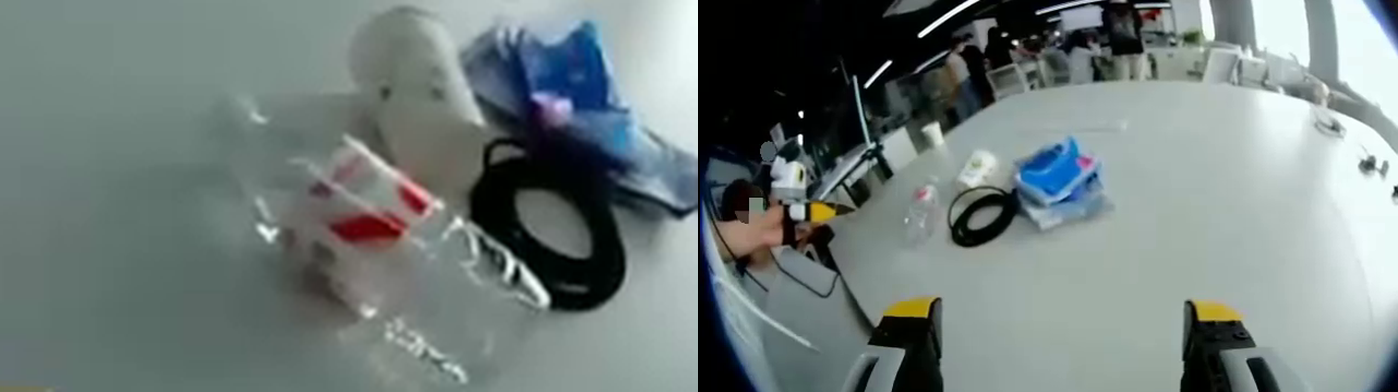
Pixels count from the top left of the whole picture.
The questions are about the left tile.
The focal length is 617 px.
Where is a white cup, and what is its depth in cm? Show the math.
Location: (417, 76)
Edges: (375, 130), (470, 88)
Size in pixels = √((470 − 375)² + (130 − 88)²) = 104 px
Physical size ≈ 5.8 cm
Depth = focal length × physical size ÷ size in pixels = 617 × 5.8 ÷ 104 = 34.4 cm
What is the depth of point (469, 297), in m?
0.273
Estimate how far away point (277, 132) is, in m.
0.348
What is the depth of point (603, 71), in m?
0.451
